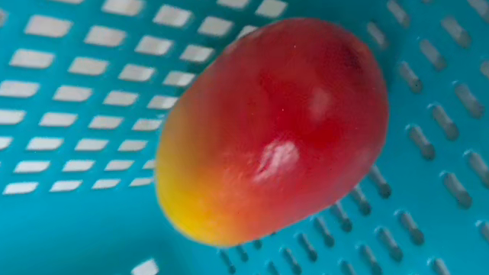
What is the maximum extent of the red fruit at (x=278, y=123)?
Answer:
Around 7 cm long.
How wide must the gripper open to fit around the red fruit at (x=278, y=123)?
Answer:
Close to 4 cm.
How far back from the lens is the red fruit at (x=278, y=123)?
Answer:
That's 12 cm.
